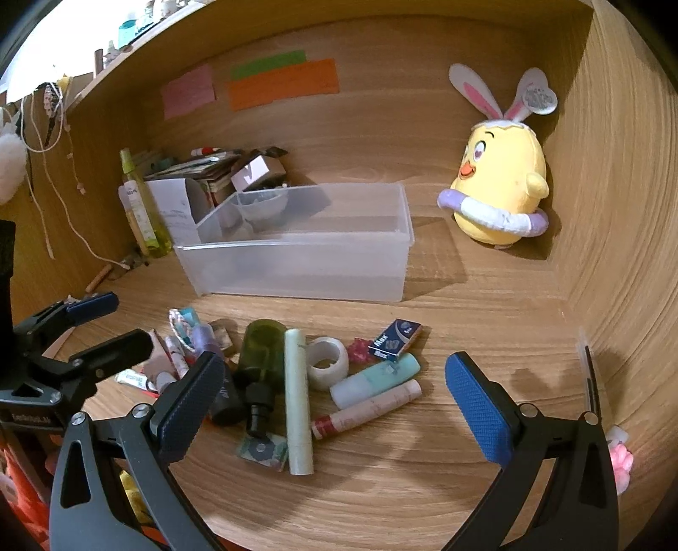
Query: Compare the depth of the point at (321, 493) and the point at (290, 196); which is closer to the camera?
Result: The point at (321, 493) is nearer.
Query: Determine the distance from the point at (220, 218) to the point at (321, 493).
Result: It's about 35.0 cm.
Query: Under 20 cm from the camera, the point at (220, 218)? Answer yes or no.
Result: No
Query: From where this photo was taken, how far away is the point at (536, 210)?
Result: Around 25.4 cm.
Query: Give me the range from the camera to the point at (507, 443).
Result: Around 5.3 cm.
